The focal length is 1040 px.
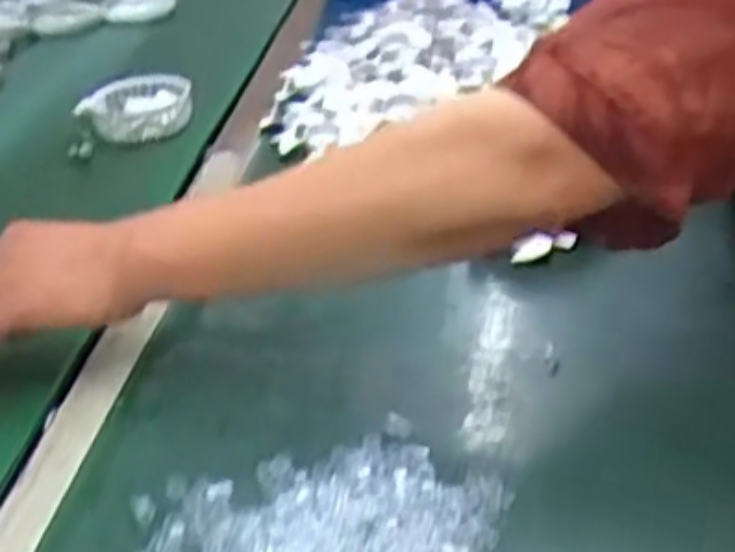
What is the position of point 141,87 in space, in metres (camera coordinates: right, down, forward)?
(-0.207, -0.172, 0.950)

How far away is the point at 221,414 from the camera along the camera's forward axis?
0.58 metres

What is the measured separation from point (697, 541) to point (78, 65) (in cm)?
79.3

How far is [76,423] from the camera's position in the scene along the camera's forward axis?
594mm

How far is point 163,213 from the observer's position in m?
0.56

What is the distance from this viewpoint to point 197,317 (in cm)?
64.6

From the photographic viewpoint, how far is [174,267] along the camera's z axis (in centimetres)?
55.9

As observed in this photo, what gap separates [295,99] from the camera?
0.92 meters

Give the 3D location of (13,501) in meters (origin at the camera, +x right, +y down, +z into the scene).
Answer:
(-0.180, 0.114, 0.540)

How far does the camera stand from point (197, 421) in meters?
0.57

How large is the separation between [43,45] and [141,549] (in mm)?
798

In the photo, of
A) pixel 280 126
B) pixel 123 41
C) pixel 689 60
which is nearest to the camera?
pixel 689 60

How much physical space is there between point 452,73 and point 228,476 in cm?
50.2

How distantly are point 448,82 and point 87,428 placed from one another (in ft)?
1.53

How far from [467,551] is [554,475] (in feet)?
0.62

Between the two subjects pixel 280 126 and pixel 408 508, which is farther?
pixel 280 126

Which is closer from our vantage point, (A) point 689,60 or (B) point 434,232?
(A) point 689,60

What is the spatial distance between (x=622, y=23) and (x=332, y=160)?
15.8cm

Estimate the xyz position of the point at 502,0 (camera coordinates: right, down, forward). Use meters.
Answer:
(0.147, -0.299, 1.114)

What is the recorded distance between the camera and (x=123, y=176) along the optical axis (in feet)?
2.93

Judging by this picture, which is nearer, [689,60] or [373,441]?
[689,60]

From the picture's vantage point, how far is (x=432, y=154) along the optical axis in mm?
504

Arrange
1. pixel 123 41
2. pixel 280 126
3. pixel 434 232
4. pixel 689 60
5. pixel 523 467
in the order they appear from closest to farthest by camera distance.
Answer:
pixel 689 60 → pixel 434 232 → pixel 523 467 → pixel 280 126 → pixel 123 41
